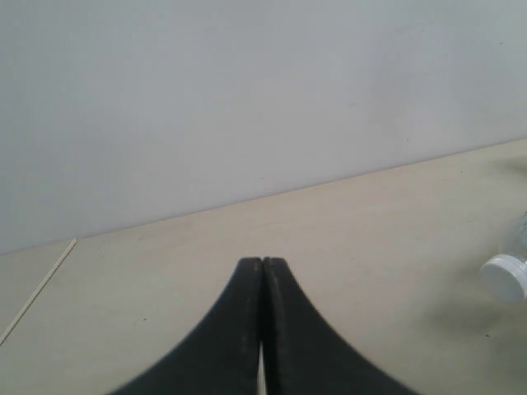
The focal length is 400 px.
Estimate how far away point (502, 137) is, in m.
0.668
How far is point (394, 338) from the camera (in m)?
0.363
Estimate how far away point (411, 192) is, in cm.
58.6
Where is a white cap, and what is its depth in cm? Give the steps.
Location: (504, 275)
Edge pixels: (503, 254), (503, 300)
Span in the image = 300 - 254 = 46 px
True span ≈ 3.7 cm
Distance from the camera = focal length · true span / span in the image = 400 · 3.7 / 46 = 32.2 cm
